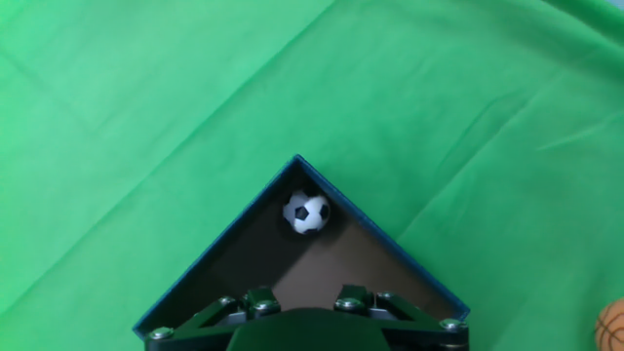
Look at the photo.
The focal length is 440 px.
Q: Width of the tiny black-and-white soccer ball near (306,209) please. Give it in millimeters. Use a full sentence.
A: The tiny black-and-white soccer ball near (306,209) measures 33 millimetres across.
Q: Tell me: the green cloth near (445,100) or the tiny black-and-white soccer ball near (306,209), which is nearer the camera? Use a full sentence.
A: Out of the green cloth near (445,100) and the tiny black-and-white soccer ball near (306,209), closest to the camera is the tiny black-and-white soccer ball.
